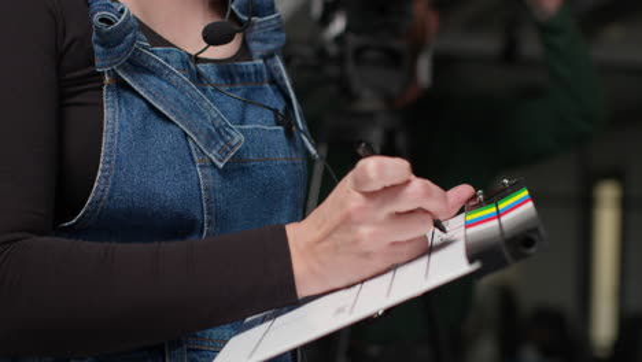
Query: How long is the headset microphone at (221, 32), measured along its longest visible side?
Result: about 48 millimetres
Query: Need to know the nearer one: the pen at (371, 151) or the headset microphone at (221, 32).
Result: the pen
